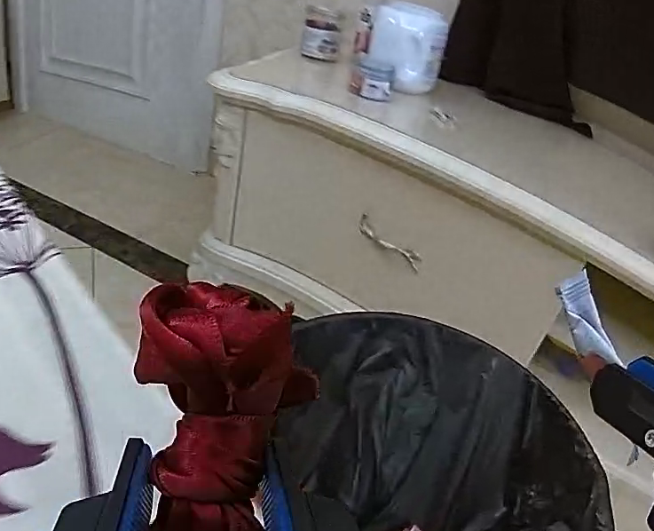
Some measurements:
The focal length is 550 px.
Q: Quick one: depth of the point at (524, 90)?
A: About 1066 mm
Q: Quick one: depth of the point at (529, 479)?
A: About 364 mm
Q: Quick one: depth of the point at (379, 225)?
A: About 886 mm
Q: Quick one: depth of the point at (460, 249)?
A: About 822 mm
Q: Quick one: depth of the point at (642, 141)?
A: About 1091 mm
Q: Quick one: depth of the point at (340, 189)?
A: About 890 mm
